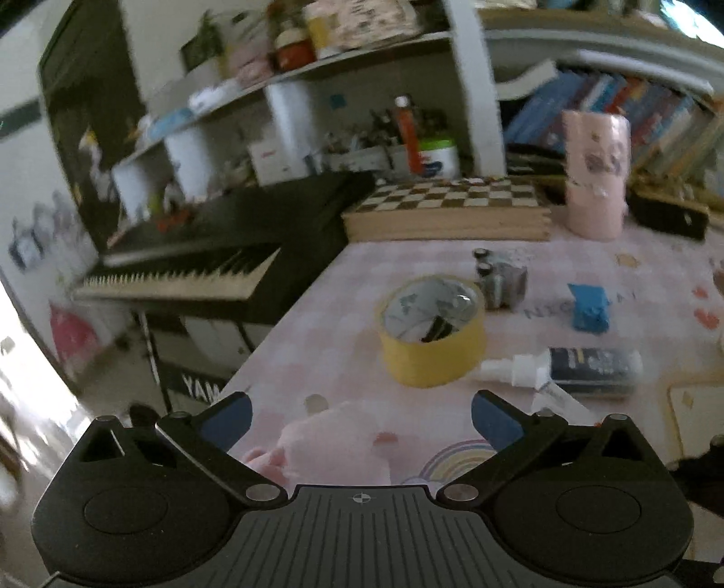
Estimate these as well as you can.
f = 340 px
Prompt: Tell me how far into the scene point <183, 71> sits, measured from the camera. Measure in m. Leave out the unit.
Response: 0.808

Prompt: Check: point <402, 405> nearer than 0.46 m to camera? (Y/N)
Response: Y

